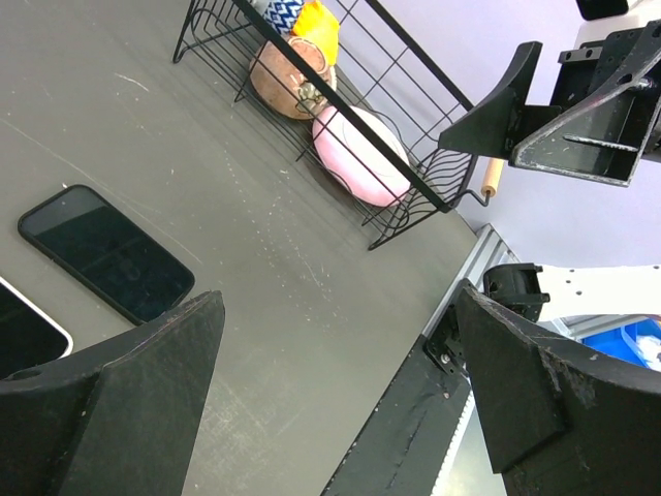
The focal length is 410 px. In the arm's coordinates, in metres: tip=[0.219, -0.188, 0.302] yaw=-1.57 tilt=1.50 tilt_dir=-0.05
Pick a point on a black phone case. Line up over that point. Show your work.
Black phone case: at (26, 237)
Going straight down, the gripper lands at: (159, 432)
Gap right in the image ≈ -0.152 m
Gap up in the image ≈ 0.138 m
Image right, in the arm's axes = (cos(yaw), sin(yaw)) = (cos(-1.57), sin(-1.57)) = (0.001, -1.000)
Image up, in the arm's axes = (-sin(yaw), cos(yaw)) = (1.000, 0.001)
Move = gap right · image right + gap up · image up = -0.152 · (0.001, -1.000) + 0.138 · (1.000, 0.001) = (0.138, 0.152) m
New position = tip + move = (0.219, -0.188) + (0.138, 0.152) = (0.357, -0.036) m
Length of the move = √(0.138² + 0.152²) = 0.205 m
Lined up to begin with (within 0.02 m)? 0.205 ≥ 0.02, so no
